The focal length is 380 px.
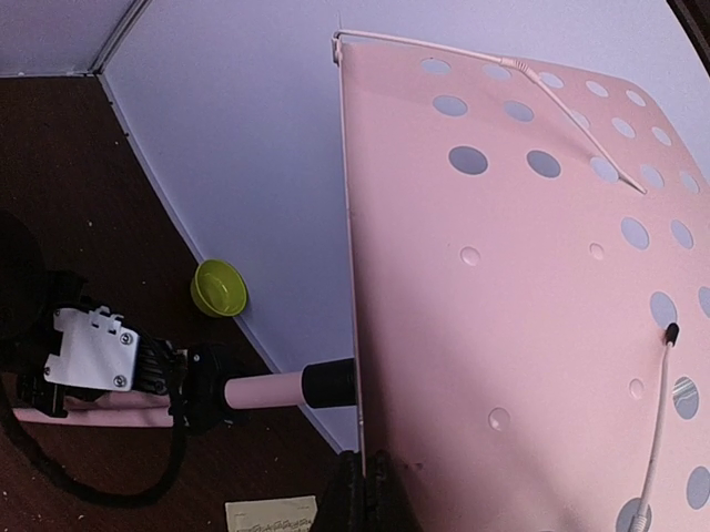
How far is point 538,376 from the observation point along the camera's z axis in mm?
119

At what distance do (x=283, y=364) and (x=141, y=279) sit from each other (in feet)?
1.077

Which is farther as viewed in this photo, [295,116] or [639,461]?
[295,116]

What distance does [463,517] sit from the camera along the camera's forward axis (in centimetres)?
9.6

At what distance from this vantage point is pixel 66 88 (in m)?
0.547

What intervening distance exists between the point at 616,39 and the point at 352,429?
87.0 centimetres

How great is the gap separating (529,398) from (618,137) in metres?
0.177

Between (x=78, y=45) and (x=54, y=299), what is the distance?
0.743 meters

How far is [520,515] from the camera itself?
0.314 ft

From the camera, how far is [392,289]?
13.3 centimetres

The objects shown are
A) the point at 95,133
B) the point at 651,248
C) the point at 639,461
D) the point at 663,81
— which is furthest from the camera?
the point at 95,133

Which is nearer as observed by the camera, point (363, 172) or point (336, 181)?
point (363, 172)

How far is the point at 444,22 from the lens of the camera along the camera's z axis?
0.481 metres

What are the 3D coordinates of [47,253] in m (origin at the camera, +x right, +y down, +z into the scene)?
(-0.467, -0.015, 0.425)

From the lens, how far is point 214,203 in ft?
2.217

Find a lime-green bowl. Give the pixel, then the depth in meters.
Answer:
(219, 286), 0.685 meters

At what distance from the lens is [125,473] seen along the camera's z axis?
0.382m

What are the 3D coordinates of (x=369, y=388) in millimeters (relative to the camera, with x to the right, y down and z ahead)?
(3, 40, 115)
